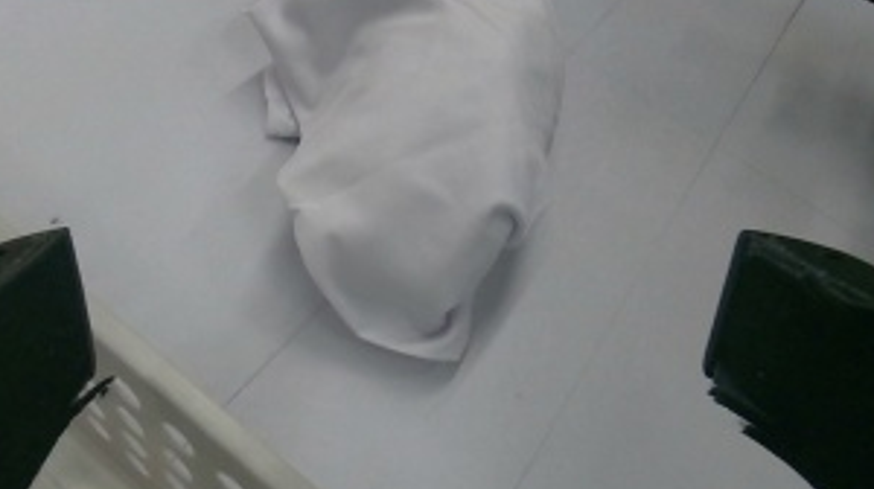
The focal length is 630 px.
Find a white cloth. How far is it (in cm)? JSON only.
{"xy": [415, 71], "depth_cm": 20.9}
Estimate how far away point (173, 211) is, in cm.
24.1
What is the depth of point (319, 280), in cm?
20.6
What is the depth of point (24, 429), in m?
0.073
